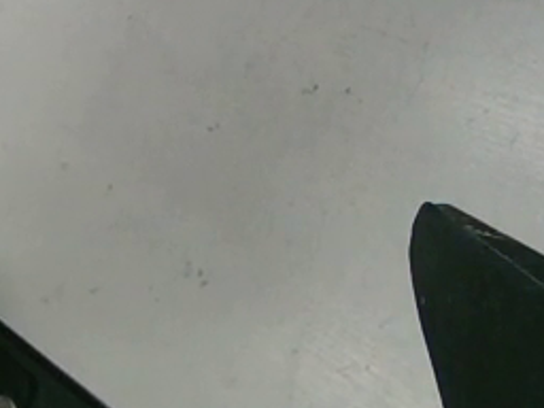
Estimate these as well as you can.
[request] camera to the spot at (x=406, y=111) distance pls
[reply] 52.4 centimeters
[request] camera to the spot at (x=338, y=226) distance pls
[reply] 54.0 centimeters
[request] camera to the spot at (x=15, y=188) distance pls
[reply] 69.1 centimeters
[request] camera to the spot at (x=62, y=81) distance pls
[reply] 67.6 centimeters
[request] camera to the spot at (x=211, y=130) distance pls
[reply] 59.6 centimeters
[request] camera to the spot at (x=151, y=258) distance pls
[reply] 61.1 centimeters
